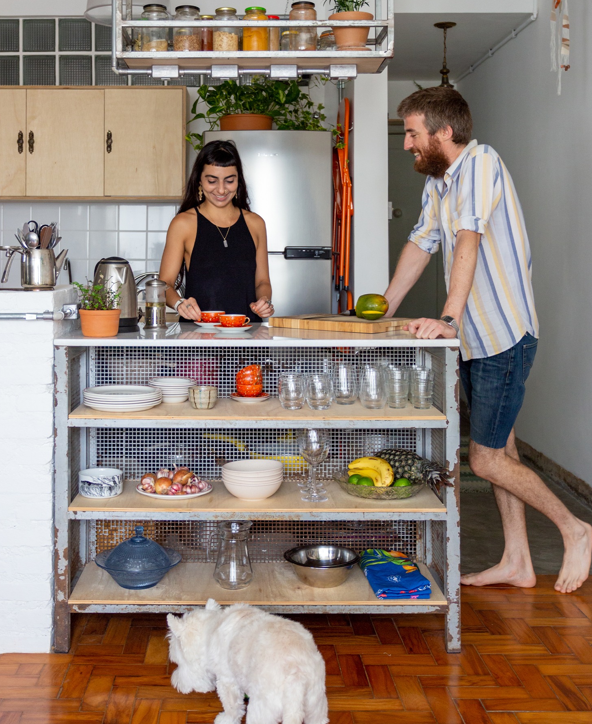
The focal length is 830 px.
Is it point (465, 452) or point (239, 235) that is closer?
point (239, 235)

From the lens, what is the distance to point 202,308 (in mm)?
3734

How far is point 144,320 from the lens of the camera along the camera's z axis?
2.93 metres

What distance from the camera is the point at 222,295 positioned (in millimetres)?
3689

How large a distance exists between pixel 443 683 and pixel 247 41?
2317mm

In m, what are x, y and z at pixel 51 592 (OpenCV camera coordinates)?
(-0.78, 0.73, 2.65)

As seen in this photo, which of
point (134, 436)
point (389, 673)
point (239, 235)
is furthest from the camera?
point (239, 235)

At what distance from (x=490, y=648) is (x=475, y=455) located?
2.36 ft

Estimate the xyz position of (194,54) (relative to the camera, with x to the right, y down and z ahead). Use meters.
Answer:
(-0.37, -1.13, 3.02)

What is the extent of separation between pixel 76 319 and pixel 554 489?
9.99ft

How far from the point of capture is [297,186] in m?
4.61

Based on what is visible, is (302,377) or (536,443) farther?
(536,443)

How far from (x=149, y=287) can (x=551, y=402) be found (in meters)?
2.99

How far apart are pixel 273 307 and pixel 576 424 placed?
6.53 feet

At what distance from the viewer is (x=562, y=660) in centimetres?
262

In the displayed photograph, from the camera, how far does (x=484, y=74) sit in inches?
260

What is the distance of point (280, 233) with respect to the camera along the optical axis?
15.2 feet

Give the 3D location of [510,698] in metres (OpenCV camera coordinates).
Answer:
(0.60, 0.95, 2.38)

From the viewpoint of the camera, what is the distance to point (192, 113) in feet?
16.0

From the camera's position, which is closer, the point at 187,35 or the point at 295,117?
the point at 187,35

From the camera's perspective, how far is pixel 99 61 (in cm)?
506

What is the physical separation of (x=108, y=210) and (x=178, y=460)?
2.59 metres

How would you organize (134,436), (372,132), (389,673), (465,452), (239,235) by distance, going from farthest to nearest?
(465,452) > (372,132) > (239,235) > (134,436) > (389,673)
